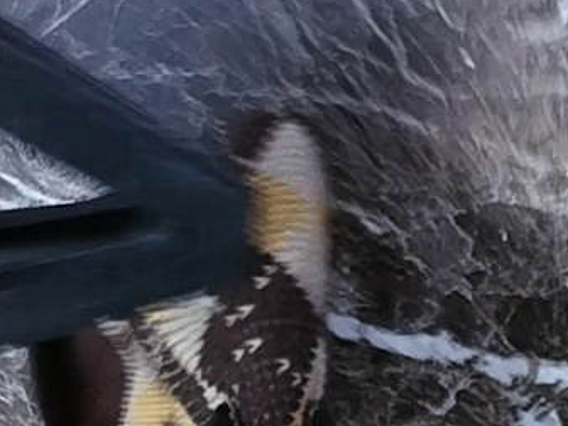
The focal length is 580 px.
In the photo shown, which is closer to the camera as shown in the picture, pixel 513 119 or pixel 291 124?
pixel 513 119

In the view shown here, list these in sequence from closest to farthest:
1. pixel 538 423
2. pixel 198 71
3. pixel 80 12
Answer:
pixel 538 423 < pixel 198 71 < pixel 80 12

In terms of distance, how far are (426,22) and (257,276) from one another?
9.4 centimetres

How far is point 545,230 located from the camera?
12.9cm

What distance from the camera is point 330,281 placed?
0.15 meters

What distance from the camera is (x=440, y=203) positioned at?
0.14 meters

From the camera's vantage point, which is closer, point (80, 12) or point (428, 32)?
point (428, 32)

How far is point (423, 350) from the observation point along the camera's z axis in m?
0.14

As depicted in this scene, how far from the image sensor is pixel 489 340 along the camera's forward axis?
0.13 m

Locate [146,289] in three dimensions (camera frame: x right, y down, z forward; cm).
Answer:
(-2.0, 1.1, 8.1)

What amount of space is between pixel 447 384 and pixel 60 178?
0.458 ft

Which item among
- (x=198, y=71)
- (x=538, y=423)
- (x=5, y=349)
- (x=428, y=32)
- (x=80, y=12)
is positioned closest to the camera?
(x=5, y=349)

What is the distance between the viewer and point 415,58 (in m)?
0.15

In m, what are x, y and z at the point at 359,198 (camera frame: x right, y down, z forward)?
(0.019, -0.004, 0.148)

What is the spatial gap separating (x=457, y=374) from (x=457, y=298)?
1.9 centimetres

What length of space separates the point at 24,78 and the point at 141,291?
3.4cm

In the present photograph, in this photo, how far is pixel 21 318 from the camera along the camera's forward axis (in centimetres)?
7.4

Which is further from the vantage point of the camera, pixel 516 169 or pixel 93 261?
pixel 516 169

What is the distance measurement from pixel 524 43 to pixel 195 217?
0.10m

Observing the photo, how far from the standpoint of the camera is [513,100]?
13.6 centimetres

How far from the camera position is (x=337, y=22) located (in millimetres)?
157

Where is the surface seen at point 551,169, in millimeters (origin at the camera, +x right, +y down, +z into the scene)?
(65, -10, 130)

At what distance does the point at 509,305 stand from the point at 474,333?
11 mm
